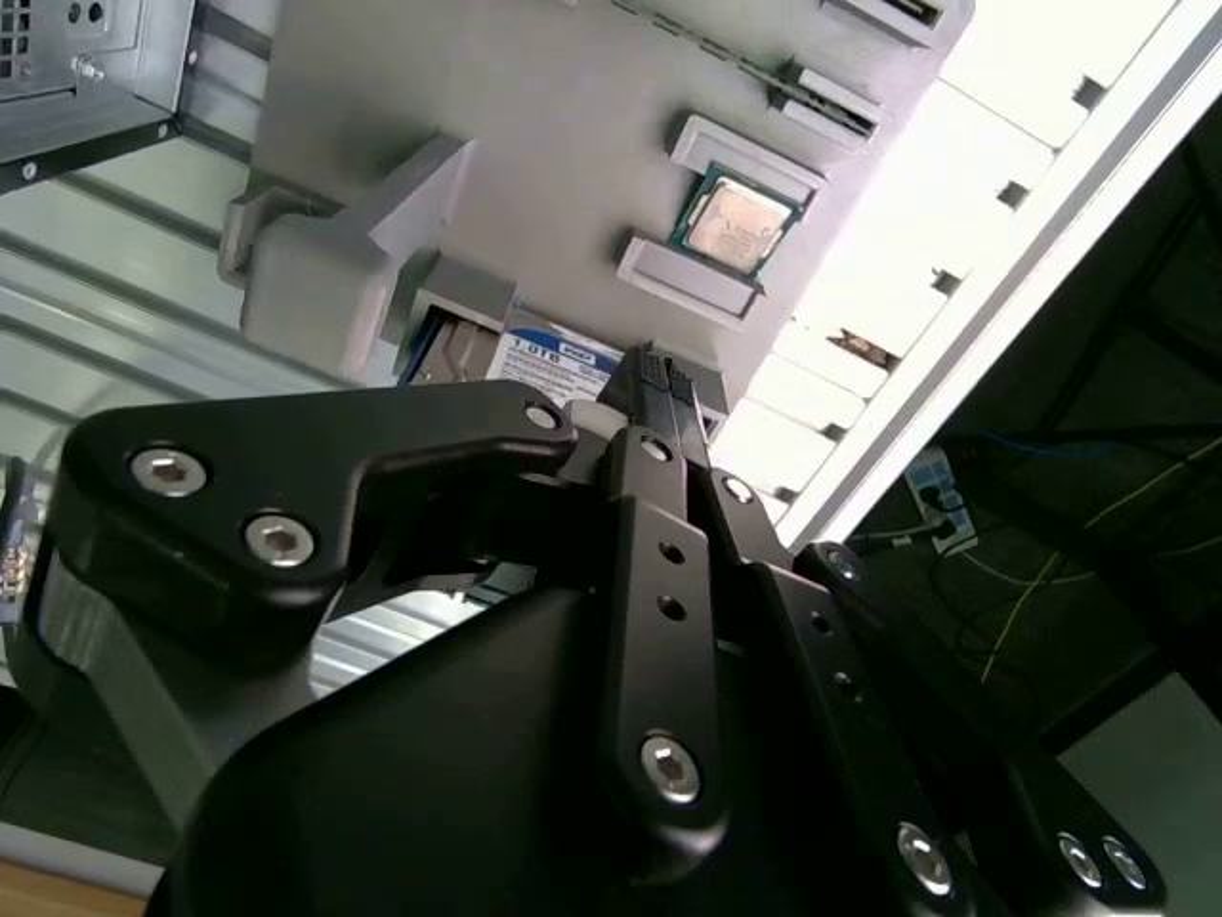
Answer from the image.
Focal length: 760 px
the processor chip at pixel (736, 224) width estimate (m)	0.035
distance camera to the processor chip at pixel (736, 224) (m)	0.284
